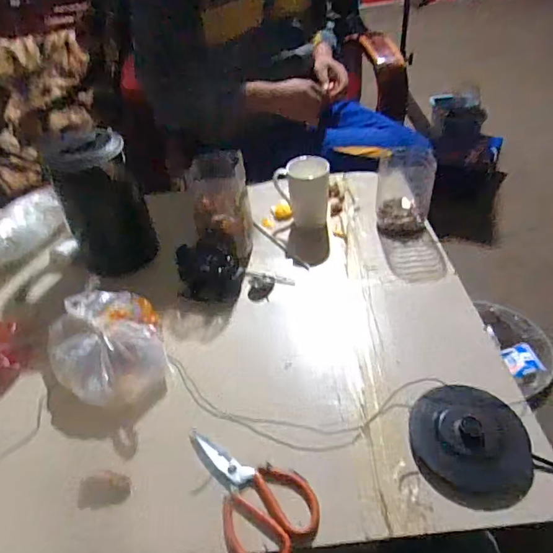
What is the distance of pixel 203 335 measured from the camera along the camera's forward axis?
0.754 metres

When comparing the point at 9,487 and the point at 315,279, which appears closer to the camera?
the point at 9,487

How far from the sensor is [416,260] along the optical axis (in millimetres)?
833

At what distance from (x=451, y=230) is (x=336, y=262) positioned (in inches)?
41.58

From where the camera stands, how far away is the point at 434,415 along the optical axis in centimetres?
60.6

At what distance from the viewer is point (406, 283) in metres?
0.796

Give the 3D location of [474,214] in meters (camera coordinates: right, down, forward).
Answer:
(0.706, -0.222, 1.680)

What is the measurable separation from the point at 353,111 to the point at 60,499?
1.038m

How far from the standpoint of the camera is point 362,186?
1.020 metres

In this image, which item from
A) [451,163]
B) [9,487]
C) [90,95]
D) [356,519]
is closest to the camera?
[356,519]

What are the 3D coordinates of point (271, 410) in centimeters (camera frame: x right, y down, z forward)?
(-0.7, 18.5, 65.3)

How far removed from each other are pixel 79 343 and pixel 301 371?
0.327 meters

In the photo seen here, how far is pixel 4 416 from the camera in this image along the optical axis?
680mm

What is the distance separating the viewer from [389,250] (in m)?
0.855

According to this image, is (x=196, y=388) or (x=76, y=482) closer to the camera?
(x=76, y=482)

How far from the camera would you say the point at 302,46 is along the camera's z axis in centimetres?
112.2

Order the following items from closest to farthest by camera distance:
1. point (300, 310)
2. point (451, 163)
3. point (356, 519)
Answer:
point (356, 519), point (300, 310), point (451, 163)

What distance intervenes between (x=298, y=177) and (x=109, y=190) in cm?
34.8

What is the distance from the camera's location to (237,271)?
816 millimetres

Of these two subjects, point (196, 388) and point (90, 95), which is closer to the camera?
point (196, 388)

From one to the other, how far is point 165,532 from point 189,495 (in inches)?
1.86

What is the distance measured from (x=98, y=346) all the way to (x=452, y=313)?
1.784ft

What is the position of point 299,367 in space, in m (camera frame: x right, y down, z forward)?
(0.034, 0.135, 0.699)
